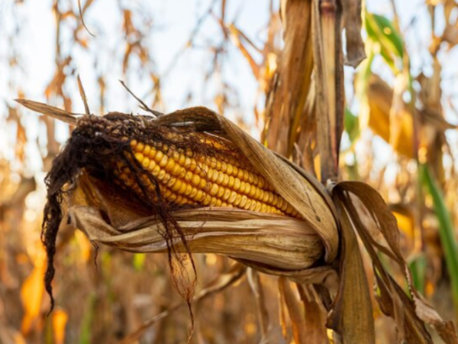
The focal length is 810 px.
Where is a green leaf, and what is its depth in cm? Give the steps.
Location: (385, 40)
Endpoints: (370, 13), (401, 69)
Apparent size = √((401 − 370)² + (69 − 13)²) = 64 px
Actual size ≈ 8.7 cm
Depth = focal length × actual size ÷ apparent size = 810 × 8.7 ÷ 64 = 110.1 cm
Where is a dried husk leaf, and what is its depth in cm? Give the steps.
Location: (215, 220)
Endpoints: (73, 193), (334, 222)
Apparent size = √((334 − 73)² + (222 − 193)²) = 263 px
Actual size ≈ 19.1 cm
Depth = focal length × actual size ÷ apparent size = 810 × 19.1 ÷ 263 = 58.8 cm
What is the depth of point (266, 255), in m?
0.601
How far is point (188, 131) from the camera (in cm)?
57.3
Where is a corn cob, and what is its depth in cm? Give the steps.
Location: (202, 180)
Endpoints: (118, 163), (297, 213)
Apparent size = √((297 − 118)² + (213 − 163)²) = 186 px
Actual size ≈ 13.0 cm
Depth = focal length × actual size ÷ apparent size = 810 × 13.0 ÷ 186 = 56.6 cm
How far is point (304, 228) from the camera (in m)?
0.622
